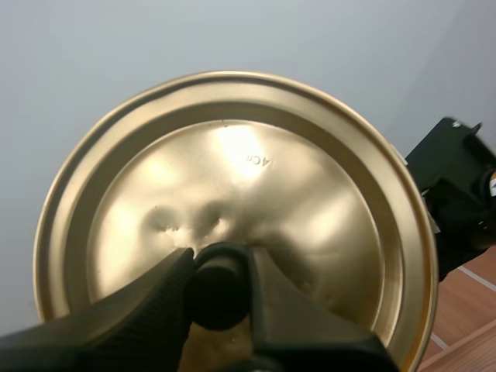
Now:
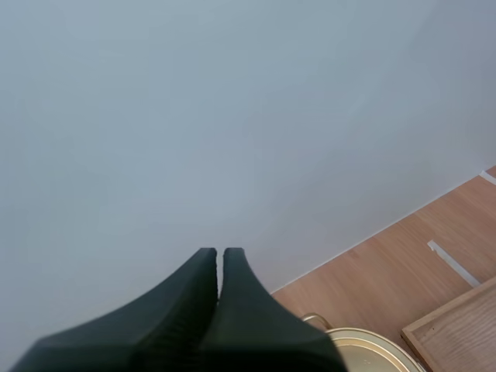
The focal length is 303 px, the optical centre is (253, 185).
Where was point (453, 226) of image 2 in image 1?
hidden
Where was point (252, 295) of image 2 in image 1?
on the gripper
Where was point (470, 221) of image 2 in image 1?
[444, 299]
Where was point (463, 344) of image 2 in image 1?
out of view
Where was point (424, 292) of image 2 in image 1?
hidden
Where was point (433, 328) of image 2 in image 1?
out of view
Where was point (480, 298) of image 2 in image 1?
[451, 360]
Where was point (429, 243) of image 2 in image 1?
hidden
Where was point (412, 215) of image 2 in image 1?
hidden
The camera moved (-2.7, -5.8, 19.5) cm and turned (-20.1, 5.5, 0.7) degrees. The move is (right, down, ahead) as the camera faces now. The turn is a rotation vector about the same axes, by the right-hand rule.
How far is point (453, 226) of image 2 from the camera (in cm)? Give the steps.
Same point in image 1: hidden, so can't triangulate
Estimated depth ~ 48.7 cm
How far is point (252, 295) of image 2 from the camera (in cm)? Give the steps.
Same point in image 1: it moves with the camera, so can't triangulate
Estimated depth ~ 7.8 cm
